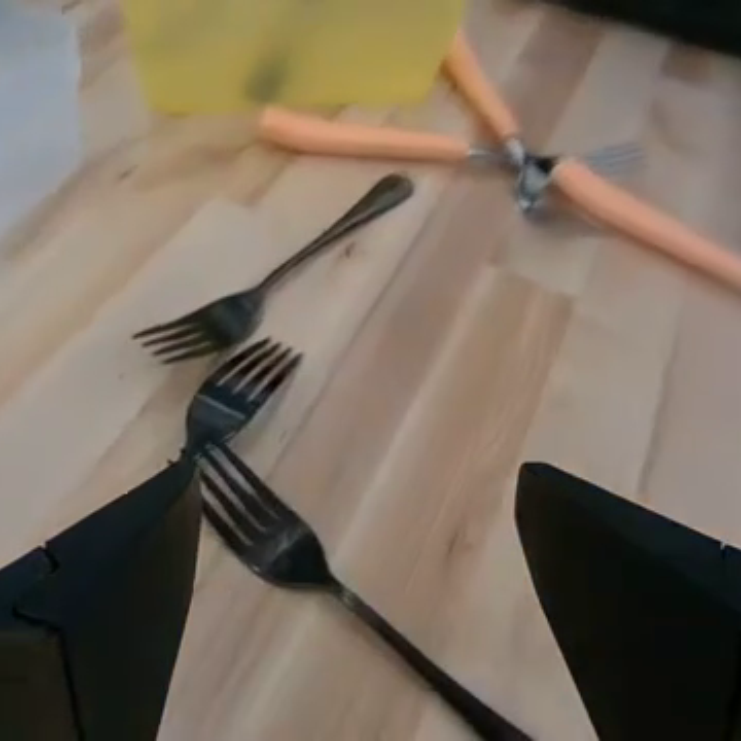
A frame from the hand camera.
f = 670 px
Lowering the maximum range of a depth filter until one of the dark fork near 266,536 or the orange-handled fork near 307,134 is dropped, which goes first?
[A] the orange-handled fork [B] the dark fork
A
Taking image rows numbered from the bottom, is the row of the orange-handled fork near 307,134 minus the row of the dark fork near 266,536 positive or negative?
[A] positive [B] negative
A
If the arm drove the camera straight at either of the orange-handled fork near 307,134 or the dark fork near 266,536 at the same speed, which would leave less time to stop before impact?
[A] the dark fork [B] the orange-handled fork
A
